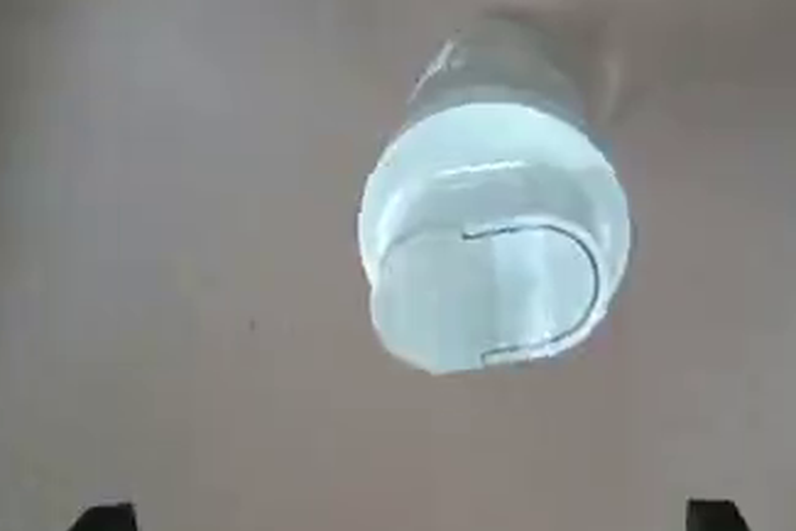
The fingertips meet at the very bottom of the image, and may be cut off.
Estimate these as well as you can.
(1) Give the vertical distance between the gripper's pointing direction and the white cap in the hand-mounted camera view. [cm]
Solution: 4.3 cm up
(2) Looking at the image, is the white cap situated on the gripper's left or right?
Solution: right
